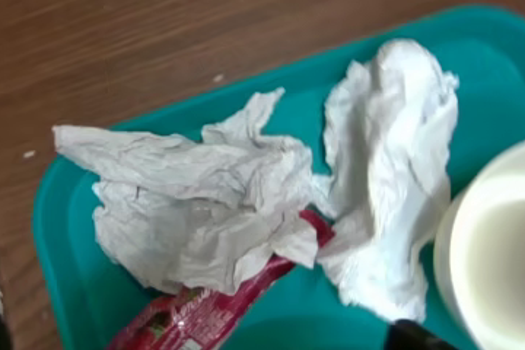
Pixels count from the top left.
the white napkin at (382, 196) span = 13.9 cm
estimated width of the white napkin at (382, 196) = 6.1 cm
